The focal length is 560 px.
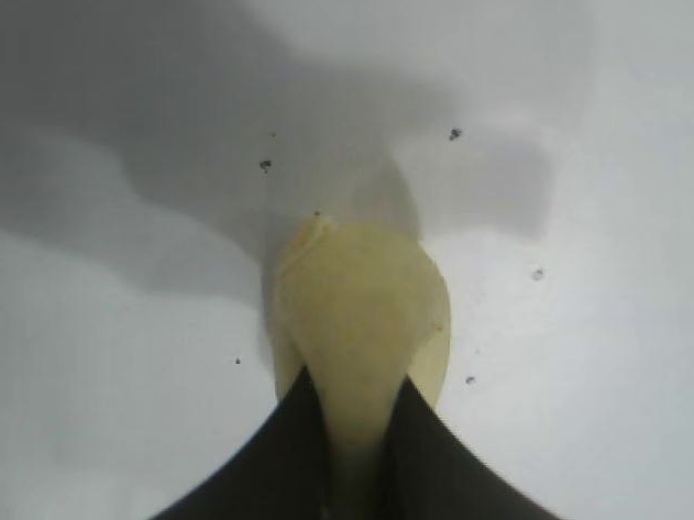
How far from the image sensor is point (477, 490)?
0.235ft

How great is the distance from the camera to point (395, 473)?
77 millimetres

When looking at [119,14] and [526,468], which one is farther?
[526,468]

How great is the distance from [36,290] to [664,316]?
168 millimetres

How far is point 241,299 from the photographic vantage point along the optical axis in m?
0.147

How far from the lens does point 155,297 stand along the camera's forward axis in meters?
0.150

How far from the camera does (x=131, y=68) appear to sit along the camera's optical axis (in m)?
0.128

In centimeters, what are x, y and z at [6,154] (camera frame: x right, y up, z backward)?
(-8.2, 2.5, -13.7)

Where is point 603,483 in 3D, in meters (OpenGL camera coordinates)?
(0.081, -0.070, -0.180)

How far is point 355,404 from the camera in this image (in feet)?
0.316

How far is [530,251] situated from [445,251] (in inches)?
0.89

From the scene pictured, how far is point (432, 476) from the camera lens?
0.075m

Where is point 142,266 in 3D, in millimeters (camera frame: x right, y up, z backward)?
(-53, -2, -148)

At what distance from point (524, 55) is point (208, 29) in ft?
0.229

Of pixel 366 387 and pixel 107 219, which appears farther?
pixel 107 219

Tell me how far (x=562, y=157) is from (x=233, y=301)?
0.089 metres

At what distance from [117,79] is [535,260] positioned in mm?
110

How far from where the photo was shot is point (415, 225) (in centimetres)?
13.7

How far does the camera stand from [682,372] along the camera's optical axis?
0.535 ft

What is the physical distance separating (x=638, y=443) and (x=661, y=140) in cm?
9.5

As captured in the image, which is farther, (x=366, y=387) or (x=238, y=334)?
(x=238, y=334)
